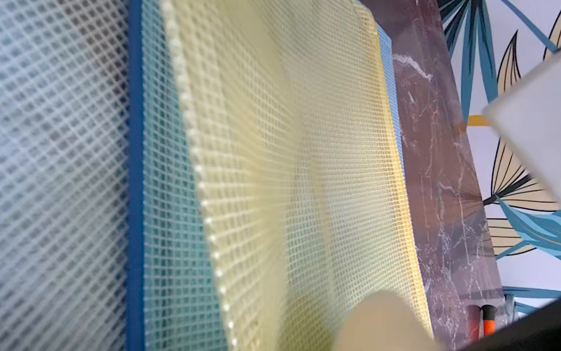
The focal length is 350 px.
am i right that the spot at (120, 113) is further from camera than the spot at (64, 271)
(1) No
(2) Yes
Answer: 2
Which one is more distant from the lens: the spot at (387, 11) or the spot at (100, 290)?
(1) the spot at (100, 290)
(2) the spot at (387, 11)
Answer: 2
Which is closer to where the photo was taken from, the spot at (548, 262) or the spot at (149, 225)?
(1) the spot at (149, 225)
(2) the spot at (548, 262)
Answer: 1
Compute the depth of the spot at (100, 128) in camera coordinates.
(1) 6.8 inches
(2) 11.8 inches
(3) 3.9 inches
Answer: 3
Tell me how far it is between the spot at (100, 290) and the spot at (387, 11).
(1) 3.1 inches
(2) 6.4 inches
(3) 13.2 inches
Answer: 3
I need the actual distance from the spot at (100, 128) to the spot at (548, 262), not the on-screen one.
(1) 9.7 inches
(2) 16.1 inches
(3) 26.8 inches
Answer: 3
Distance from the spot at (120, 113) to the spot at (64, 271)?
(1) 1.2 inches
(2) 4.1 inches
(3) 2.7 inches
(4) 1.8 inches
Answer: 4
